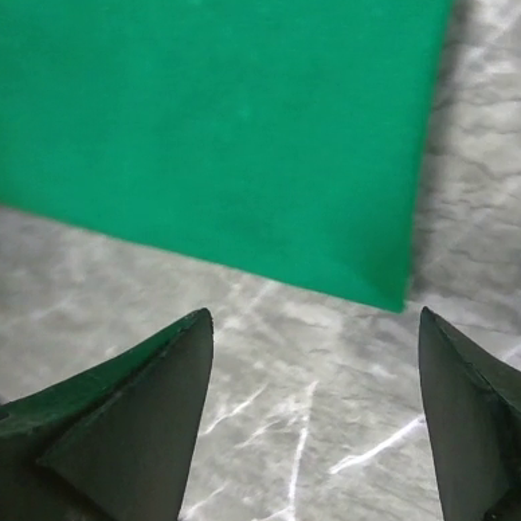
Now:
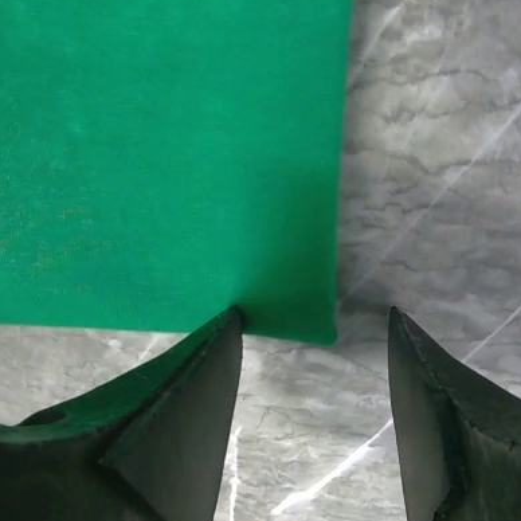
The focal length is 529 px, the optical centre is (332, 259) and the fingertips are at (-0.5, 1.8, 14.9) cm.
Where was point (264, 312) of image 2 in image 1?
[350, 278]
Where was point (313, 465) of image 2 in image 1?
[370, 430]
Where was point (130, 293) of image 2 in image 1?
[255, 243]
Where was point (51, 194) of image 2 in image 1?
[218, 157]
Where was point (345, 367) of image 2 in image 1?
[409, 340]
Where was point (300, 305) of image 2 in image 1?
[378, 277]
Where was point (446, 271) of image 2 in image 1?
[501, 266]
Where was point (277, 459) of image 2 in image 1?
[341, 418]
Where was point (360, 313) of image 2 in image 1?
[427, 293]
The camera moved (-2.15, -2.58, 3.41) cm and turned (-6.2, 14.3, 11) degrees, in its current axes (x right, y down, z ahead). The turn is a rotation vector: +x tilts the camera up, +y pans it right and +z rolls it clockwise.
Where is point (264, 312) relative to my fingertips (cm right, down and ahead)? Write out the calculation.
Same point in image 1: (350, 278)
Lens distortion: small
Without the rotation = (350, 278) rotated by (6.2, -14.3, -11) degrees = (215, 230)
Parallax in y = 230 - 312 = -82 px
Pixels from centre = 230 - 259 = -29 px
Depth = (focal length * move down - pixels from centre * move ahead) / parallax = (529 * (-2.58) - (-29) * 3.41) / (-82) = (-1364.82 - (-98.89)) / (-82) = -1265.93 / (-82) = 15.4 cm
Right of the camera = (x - centre x) * depth / focal length = (264 - 332) * 15.4 / 529 = -2.0 cm
Down from the camera = (y - centre y) * depth / focal length = (312 - 259) * 15.4 / 529 = 1.5 cm
From the fingertips = (right, down, depth) - fingertips = (-2.0, 1.5, 15.4) - (-0.5, 1.8, 14.9) = (-1.5, -0.3, 0.5) cm
Would closing now pinch that exact spot? maybe
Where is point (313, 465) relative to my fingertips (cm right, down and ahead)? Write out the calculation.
Same point in image 1: (370, 430)
Lens distortion: small
Without the rotation = (370, 430) rotated by (6.2, -14.3, -11) degrees = (265, 372)
Parallax in y = 372 - 465 = -93 px
Pixels from centre = 372 - 259 = 113 px
Depth = (focal length * move down - pixels from centre * move ahead) / parallax = (529 * (-2.58) - 113 * 3.41) / (-93) = (-1364.82 - 385.33) / (-93) = -1750.15 / (-93) = 18.8 cm
Right of the camera = (x - centre x) * depth / focal length = (313 - 332) * 18.8 / 529 = -0.7 cm
Down from the camera = (y - centre y) * depth / focal length = (465 - 259) * 18.8 / 529 = 7.3 cm
From the fingertips = (right, down, depth) - fingertips = (-0.7, 7.3, 18.8) - (-0.5, 1.8, 14.9) = (-0.2, 5.5, 3.9) cm
Would closing now pinch that exact spot? no
